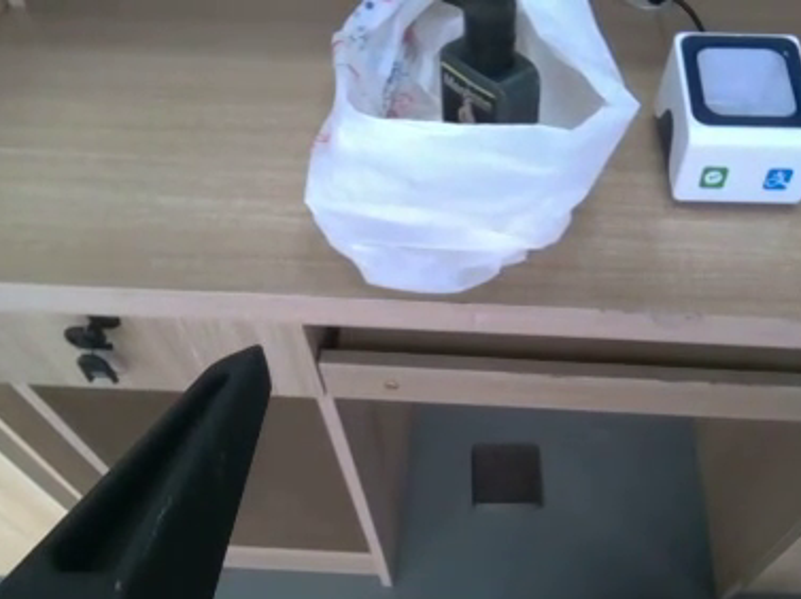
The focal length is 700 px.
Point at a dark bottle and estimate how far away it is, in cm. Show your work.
Pixel: (493, 86)
Opposite edges: (440, 61), (527, 61)
Apparent span = 527 − 440 = 87 px
Real span ≈ 5.4 cm
Distance = focal length × real span / apparent span = 700 × 5.4 / 87 = 43.4 cm
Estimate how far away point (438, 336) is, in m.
0.526
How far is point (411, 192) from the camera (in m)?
0.384
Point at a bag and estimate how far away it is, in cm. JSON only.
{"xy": [440, 198], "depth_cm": 38.6}
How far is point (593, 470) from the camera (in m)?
1.183
